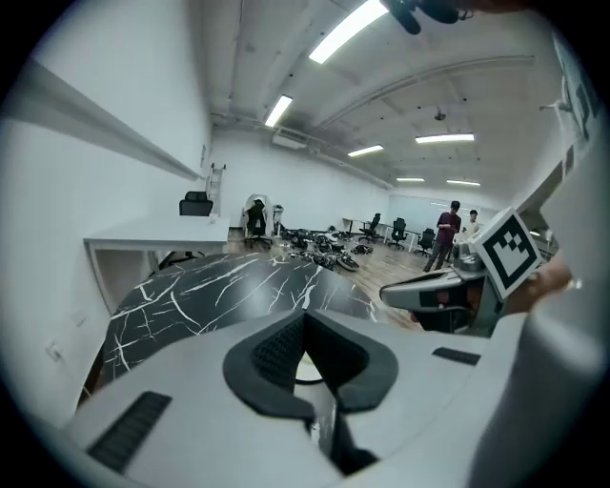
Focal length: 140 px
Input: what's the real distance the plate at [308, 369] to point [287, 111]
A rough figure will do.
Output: 14 ft
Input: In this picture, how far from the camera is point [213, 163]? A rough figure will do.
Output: 11 ft
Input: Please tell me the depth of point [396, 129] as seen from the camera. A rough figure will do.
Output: 10 ft
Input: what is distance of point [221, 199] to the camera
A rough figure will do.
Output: 12 ft
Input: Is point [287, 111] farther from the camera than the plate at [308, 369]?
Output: yep
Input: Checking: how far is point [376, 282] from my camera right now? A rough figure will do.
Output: 7 ft
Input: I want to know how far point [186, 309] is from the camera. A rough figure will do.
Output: 1 ft
